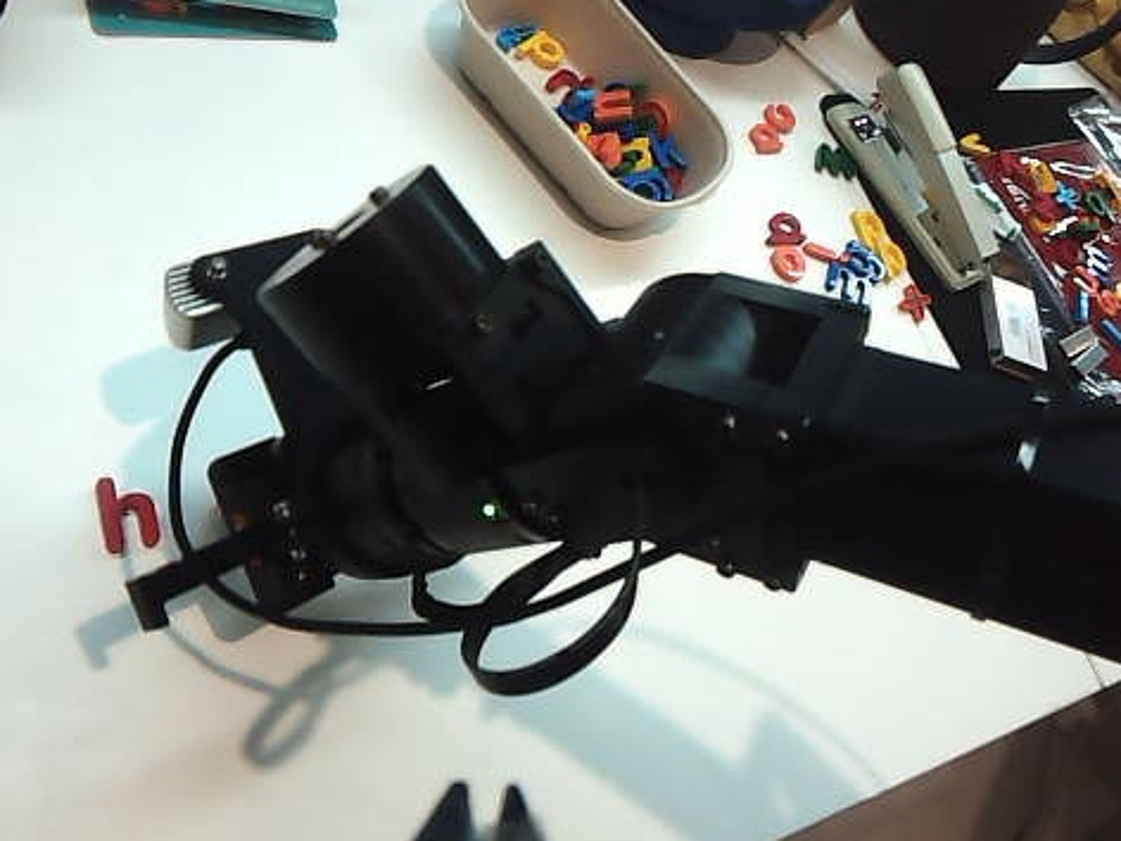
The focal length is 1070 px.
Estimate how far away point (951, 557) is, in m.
0.255
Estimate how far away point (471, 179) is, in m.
0.613
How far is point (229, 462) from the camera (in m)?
0.409
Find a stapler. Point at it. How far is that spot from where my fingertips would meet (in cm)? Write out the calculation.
Where the fingertips would meet: at (482, 825), depth ≈ 9.5 cm
Stapler: at (908, 150), depth ≈ 75.4 cm
Ahead = object depth - fingertip depth = 75.4 - 9.5 = 65.9 cm
Right of the fingertips ≈ 23.3 cm
Down from the fingertips ≈ -20.7 cm
Straight-line distance = √(ahead² + right² + down²) = √(65.9² + 23.3² + (-20.7)²) = 72.9 cm
